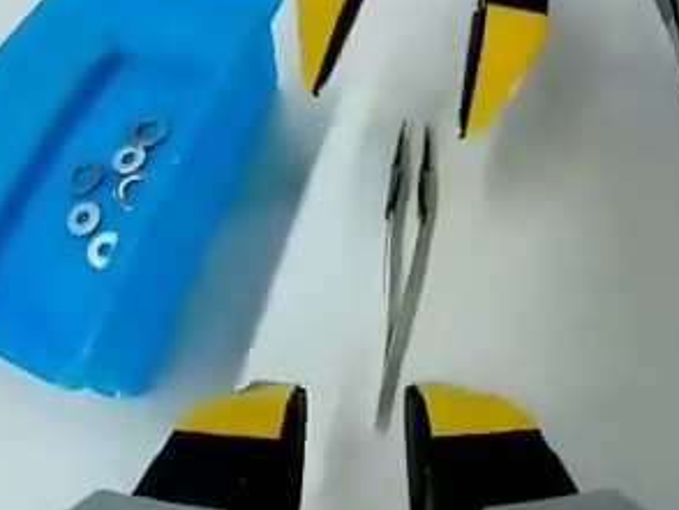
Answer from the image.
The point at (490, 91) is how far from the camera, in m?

About 0.147 m

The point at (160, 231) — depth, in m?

About 0.138 m

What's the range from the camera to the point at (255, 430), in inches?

About 3.7 in

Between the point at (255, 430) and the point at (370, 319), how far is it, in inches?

About 3.1 in

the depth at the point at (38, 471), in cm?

About 14.0 cm

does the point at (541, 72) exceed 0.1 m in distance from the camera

Yes

